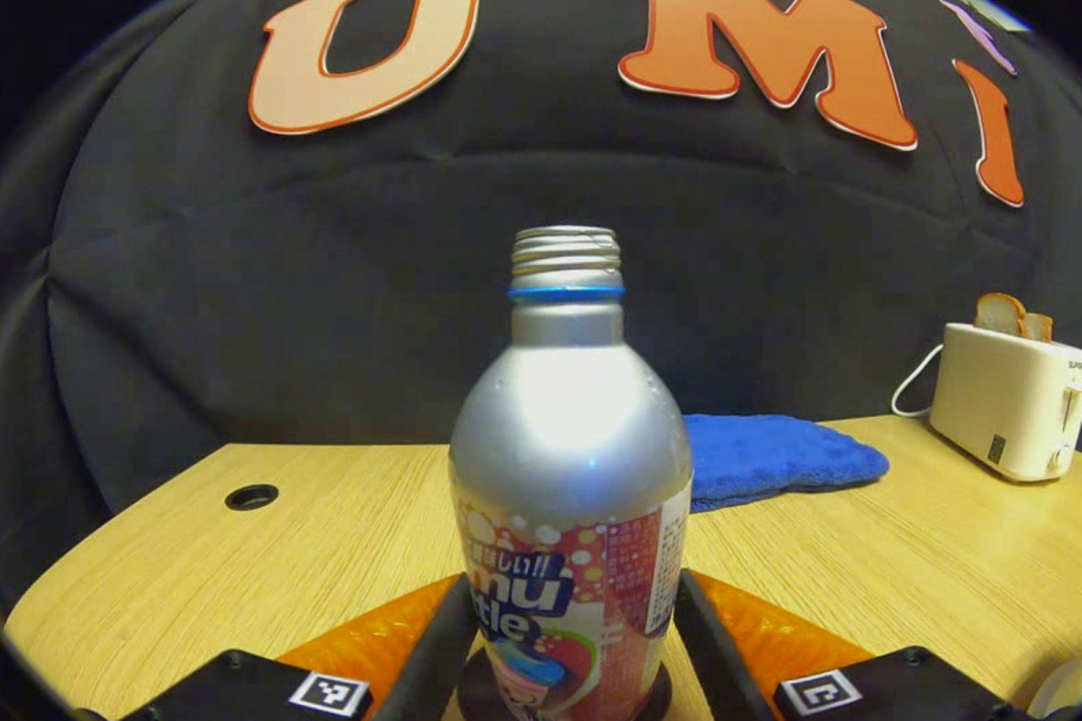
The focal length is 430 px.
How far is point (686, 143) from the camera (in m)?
0.312
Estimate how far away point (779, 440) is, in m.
0.341
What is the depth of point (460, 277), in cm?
35.3
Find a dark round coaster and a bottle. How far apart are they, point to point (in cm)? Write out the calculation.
Dark round coaster: at (486, 712), depth ≈ 12.4 cm
Bottle: at (570, 463), depth ≈ 8.4 cm
Difference across the image ≈ 12.6 cm
Depth difference = 12.4 − 8.4 = 4.0 cm
Distance = √(difference across the image² + depth difference²) = √(12.6² + 4.0²) = 13.2 cm
